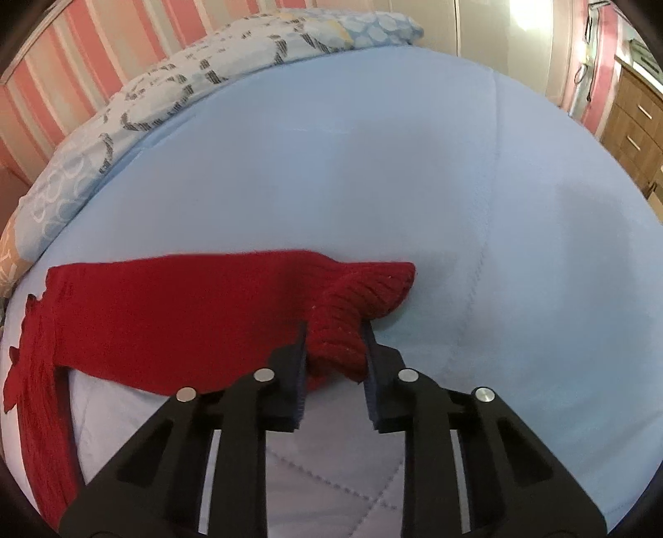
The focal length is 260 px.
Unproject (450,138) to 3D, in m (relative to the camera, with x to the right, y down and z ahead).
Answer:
(0.114, -0.122, 0.206)

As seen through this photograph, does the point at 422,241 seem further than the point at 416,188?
No

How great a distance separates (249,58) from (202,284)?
462 millimetres

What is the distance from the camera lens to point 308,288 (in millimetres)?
149

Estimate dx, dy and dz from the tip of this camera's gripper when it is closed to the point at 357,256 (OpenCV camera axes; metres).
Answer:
(0.015, -0.042, 0.031)

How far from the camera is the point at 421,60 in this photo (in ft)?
1.117

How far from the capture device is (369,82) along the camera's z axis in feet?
0.974

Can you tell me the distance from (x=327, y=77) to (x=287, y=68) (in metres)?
0.123

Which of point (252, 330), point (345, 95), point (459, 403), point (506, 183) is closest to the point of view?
point (459, 403)

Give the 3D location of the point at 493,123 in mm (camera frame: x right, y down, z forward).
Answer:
(179, -155, 209)

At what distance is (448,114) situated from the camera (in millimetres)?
227

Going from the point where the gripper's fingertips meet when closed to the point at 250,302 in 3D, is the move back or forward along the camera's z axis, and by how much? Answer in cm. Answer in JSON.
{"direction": "forward", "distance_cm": 2.4}

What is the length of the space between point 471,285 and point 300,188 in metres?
0.148

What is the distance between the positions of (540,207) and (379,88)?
0.834 feet

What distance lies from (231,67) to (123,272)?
42.3cm

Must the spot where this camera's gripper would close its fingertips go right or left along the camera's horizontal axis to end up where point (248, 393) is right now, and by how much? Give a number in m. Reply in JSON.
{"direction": "left", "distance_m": 0.027}

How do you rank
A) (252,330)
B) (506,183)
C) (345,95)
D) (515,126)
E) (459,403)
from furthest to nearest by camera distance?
(345,95), (515,126), (506,183), (252,330), (459,403)

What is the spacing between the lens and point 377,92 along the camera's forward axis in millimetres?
277

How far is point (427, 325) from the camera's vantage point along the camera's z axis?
0.424ft

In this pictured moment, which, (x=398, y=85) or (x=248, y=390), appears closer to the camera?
(x=248, y=390)

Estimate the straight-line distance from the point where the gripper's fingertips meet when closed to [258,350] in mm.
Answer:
46

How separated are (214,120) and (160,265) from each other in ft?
0.871

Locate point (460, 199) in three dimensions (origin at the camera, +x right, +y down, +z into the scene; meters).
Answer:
(0.095, -0.048, 0.167)

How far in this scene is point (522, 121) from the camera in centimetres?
20.5

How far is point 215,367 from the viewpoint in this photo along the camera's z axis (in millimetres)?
137

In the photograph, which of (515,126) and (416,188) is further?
(515,126)

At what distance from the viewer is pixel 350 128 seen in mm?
236
